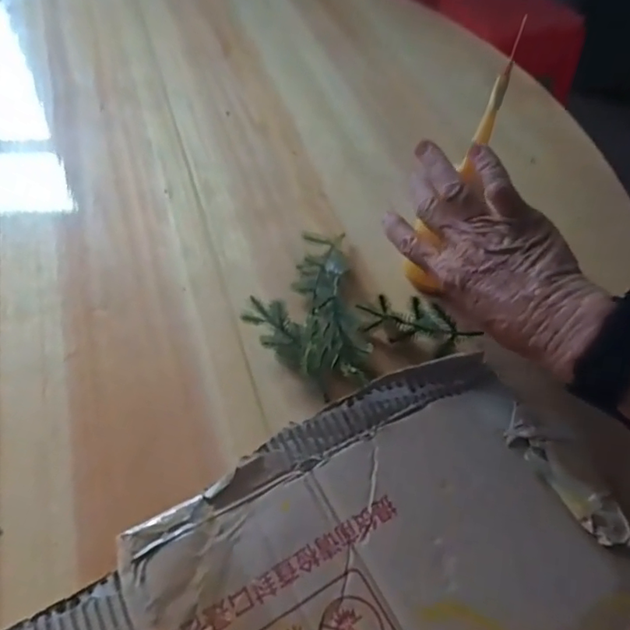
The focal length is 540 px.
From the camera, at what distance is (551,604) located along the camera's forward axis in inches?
12.16

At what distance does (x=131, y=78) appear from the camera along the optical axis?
60.7cm

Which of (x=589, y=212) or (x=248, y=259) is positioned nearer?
(x=248, y=259)

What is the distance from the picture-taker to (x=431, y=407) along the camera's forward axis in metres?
0.375

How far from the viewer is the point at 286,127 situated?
57.6 centimetres

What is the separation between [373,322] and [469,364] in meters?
0.077

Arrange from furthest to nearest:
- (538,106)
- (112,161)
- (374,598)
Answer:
1. (538,106)
2. (112,161)
3. (374,598)

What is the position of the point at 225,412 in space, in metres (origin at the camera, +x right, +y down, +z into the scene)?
(-0.062, 0.068, 0.374)

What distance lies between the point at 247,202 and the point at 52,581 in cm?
33.7

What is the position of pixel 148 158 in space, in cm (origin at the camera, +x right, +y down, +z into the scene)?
(-16.4, -15.4, 52.7)

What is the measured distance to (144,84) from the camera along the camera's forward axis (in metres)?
0.600

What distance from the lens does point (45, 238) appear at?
0.458 metres

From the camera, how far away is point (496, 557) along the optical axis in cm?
32.2

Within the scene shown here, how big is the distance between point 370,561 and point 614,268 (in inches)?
13.19

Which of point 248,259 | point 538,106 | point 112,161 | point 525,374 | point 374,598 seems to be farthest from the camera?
point 538,106

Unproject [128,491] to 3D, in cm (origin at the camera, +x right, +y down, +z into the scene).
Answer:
(-11.6, 11.0, 33.4)

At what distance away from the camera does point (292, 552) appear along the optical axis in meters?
0.316

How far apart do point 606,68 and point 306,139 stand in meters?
1.780

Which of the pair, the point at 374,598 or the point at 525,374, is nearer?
the point at 374,598

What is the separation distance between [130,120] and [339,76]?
25.1cm

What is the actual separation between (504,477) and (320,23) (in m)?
0.618

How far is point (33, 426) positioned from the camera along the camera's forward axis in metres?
0.358

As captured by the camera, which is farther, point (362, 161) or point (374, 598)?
point (362, 161)
